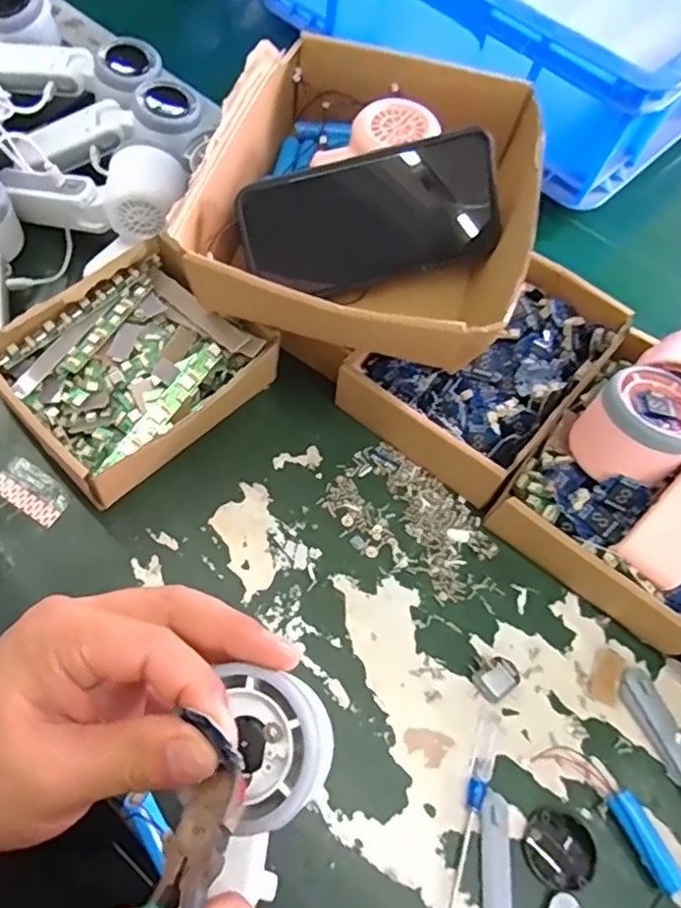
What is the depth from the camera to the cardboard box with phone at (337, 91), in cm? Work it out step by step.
Edges: (193, 173), (532, 250)
Actual span parallel to the image plane ≈ 24.1 cm
Apparent span = √((532 - 193)² + (250 - 173)²) = 348 px
Focal length ≈ 640 px
Depth = focal length · actual span / apparent span = 640 · 24.1 / 348 = 44.3 cm
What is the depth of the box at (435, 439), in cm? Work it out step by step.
Edges: (555, 262), (402, 453)
Actual span parallel to the image plane ≈ 17.3 cm
Apparent span = √((555 - 402)² + (453 - 262)²) = 245 px
Depth = focal length · actual span / apparent span = 640 · 17.3 / 245 = 45.2 cm
